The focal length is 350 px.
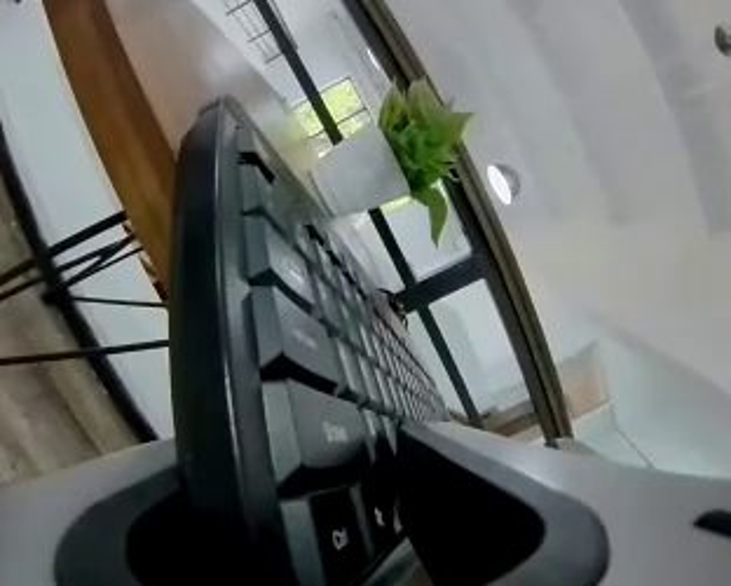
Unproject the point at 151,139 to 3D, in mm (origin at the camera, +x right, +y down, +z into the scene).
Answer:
(-68, -48, 95)

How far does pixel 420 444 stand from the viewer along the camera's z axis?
0.099 m

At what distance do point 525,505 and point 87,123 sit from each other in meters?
0.167

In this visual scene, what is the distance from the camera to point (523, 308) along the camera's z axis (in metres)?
0.783

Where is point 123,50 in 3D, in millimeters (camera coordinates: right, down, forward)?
(-82, -81, 87)

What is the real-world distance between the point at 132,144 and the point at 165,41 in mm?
80

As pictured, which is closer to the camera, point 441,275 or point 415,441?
point 415,441

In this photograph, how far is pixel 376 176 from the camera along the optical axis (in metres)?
0.381

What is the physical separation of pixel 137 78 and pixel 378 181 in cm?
31.3

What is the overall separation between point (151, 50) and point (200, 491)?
156mm

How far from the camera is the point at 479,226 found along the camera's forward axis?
74.3 centimetres

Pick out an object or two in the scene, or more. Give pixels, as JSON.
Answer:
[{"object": "keyboard", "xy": [270, 345]}]

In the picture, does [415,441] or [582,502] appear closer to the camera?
[582,502]

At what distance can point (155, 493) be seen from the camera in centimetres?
6.6

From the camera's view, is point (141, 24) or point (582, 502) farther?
point (141, 24)

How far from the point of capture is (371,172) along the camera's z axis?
0.379m

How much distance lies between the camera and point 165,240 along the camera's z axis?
102 mm

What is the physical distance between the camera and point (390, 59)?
663mm
